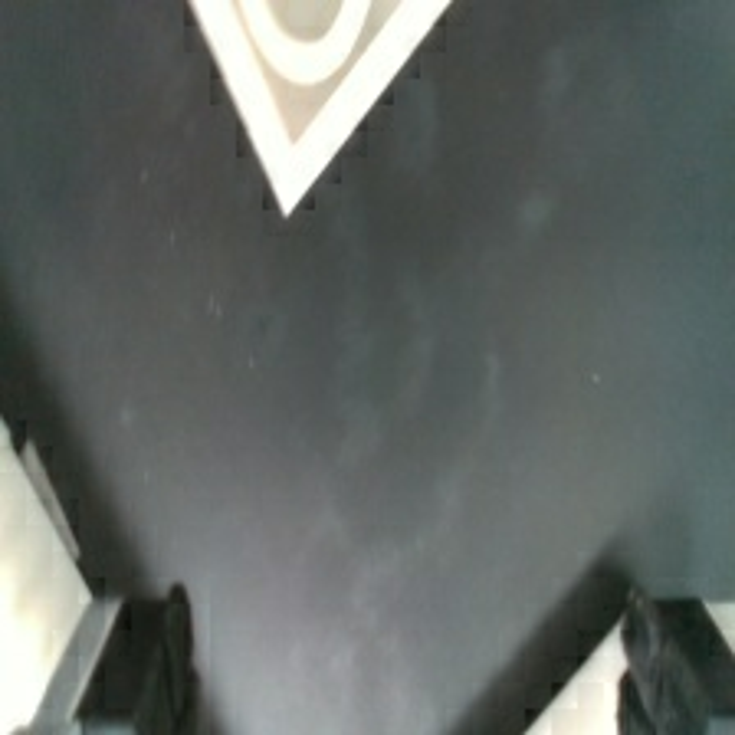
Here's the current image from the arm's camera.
What depth does the camera see pixel (398,477) at? Answer in a sentence. Pixel (398,477) has a depth from the camera of 17.2 cm.
Order pixel (267,44) and pixel (168,493) by distance to the camera: which is closest? Answer in a sentence. Comparing pixel (267,44) with pixel (168,493), the nearer to the camera is pixel (267,44).
how far away is pixel (588,247) from the camera in this shot
Answer in a sentence. Pixel (588,247) is at a depth of 17.0 cm.
Tell me if pixel (159,244) is beyond 38 cm from the camera. nope
What is the depth value of pixel (313,506)? Answer in a sentence. Measured from the camera, pixel (313,506) is 16.9 cm away.
Could you work out the distance between pixel (159,244) and pixel (487,418)? Answer in a sentence. A string stretched from pixel (159,244) to pixel (487,418) would measure 10.7 cm.
How far into the scene is pixel (487,418), counting from the camera? Answer in a sentence. The camera sees pixel (487,418) at a depth of 17.3 cm.
